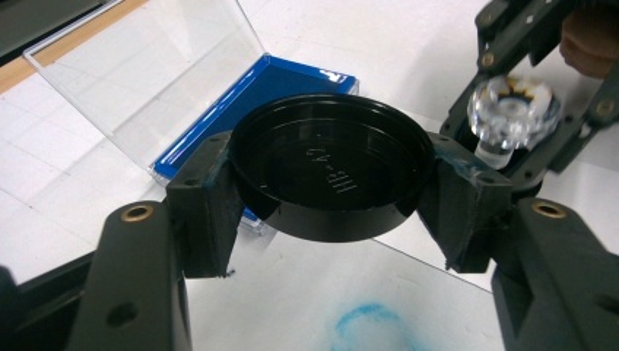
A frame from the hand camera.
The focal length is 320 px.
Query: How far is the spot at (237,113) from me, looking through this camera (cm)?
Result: 22.8 cm
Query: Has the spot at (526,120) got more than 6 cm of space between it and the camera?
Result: yes
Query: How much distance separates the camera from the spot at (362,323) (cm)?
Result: 15.1 cm
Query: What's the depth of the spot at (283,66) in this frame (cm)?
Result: 25.5 cm
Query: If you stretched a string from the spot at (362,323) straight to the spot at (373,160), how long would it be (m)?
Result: 0.084 m
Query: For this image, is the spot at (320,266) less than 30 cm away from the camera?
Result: yes
